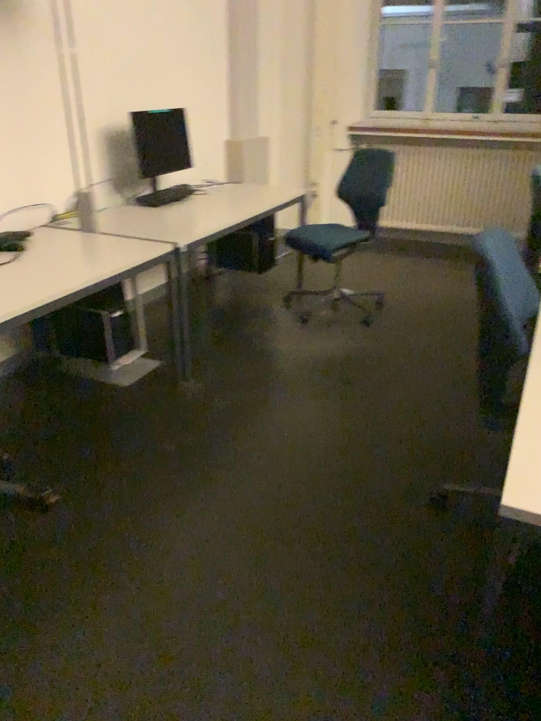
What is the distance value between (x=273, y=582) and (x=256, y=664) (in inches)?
11.4

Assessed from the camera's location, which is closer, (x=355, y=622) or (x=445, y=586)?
(x=355, y=622)

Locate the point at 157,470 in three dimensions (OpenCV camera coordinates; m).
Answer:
(-0.44, 0.47, 2.38)

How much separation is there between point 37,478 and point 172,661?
40.7 inches

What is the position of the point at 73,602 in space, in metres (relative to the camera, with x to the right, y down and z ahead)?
(-0.58, 0.74, 1.78)

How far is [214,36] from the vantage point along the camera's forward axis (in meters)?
4.45

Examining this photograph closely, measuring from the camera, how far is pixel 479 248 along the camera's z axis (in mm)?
1849

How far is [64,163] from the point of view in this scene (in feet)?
10.5

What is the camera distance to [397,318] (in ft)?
12.7

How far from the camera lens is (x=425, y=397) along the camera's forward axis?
116 inches

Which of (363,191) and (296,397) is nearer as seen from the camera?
(296,397)

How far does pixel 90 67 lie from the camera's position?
3326 millimetres

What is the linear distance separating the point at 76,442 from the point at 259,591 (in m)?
1.15

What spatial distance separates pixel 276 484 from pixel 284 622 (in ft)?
2.13

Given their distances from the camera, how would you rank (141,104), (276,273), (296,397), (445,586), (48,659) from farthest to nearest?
(276,273) → (141,104) → (296,397) → (445,586) → (48,659)

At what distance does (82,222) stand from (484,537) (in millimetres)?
2219

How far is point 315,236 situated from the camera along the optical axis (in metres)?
3.94

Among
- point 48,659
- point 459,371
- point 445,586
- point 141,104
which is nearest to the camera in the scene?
point 48,659

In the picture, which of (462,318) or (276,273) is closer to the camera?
(462,318)

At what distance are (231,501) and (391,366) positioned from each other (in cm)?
140

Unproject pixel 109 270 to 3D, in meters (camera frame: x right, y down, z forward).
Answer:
(-0.64, -0.33, 2.40)

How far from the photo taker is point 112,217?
3170 mm

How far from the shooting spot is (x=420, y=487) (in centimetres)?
228
